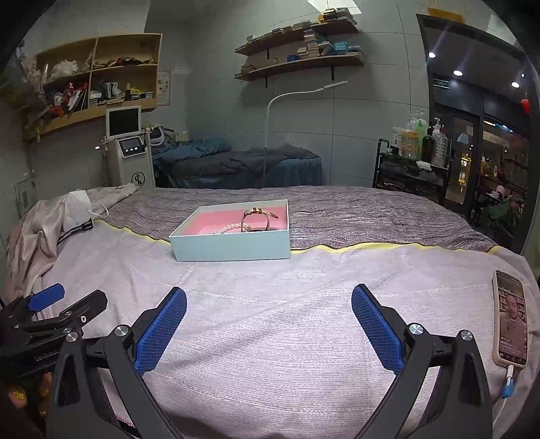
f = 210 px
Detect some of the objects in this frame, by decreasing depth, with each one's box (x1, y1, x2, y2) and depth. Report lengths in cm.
- white beauty machine: [105, 106, 156, 188]; 130.3 cm
- black storage cart: [372, 139, 451, 205]; 77.5 cm
- plastic pump bottle: [415, 116, 427, 157]; 71.1 cm
- plastic pump bottle: [422, 127, 435, 163]; 66.7 cm
- light blue box: [169, 200, 291, 261]; 30.8 cm
- beige cloth: [40, 221, 540, 439]; 16.9 cm

